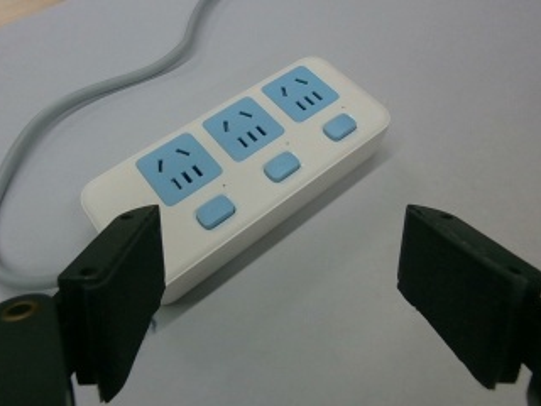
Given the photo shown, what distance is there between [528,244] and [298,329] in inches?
5.52

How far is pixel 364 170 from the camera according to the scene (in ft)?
0.76

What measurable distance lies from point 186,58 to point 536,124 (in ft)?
0.82

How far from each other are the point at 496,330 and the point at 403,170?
6.73 inches

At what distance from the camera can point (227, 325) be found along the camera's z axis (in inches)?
7.14

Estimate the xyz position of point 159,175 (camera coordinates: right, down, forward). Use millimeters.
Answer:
(-57, -14, 185)

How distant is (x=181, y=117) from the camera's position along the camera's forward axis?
0.24 metres

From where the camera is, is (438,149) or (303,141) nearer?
(303,141)

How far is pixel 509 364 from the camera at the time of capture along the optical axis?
72 mm

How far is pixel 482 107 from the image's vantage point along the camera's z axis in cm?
26.2

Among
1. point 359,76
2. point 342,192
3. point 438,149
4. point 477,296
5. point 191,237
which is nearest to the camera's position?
point 477,296

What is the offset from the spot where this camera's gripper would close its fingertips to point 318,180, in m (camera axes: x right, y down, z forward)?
(0.021, -0.020, 0.080)

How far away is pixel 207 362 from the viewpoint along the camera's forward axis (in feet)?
0.57

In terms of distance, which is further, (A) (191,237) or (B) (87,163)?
(B) (87,163)

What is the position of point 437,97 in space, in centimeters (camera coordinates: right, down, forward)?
(11.8, -7.5, 26.5)

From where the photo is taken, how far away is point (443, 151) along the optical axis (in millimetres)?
241

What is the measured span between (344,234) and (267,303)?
58 millimetres

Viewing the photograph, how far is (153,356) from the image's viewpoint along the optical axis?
0.17 meters

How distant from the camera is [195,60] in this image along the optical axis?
27.0 centimetres

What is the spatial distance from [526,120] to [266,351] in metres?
0.23

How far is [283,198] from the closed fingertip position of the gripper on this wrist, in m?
0.07

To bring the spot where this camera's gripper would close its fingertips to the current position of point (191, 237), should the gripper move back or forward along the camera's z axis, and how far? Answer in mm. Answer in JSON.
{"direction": "forward", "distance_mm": 57}

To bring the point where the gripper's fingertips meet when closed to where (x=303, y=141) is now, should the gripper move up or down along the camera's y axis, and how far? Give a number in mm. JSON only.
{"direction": "up", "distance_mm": 41}

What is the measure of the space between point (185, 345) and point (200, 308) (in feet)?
0.06

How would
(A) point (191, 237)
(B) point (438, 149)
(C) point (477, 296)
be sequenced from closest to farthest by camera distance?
(C) point (477, 296), (A) point (191, 237), (B) point (438, 149)

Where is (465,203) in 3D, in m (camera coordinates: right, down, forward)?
(0.116, 0.001, 0.223)

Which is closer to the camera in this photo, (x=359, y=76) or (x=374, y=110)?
(x=374, y=110)
